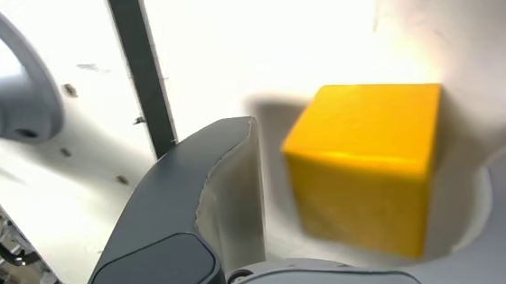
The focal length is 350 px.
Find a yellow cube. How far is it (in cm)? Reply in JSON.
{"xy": [358, 150], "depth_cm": 9.6}
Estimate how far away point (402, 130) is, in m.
0.098
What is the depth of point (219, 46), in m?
0.141
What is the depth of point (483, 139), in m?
0.118
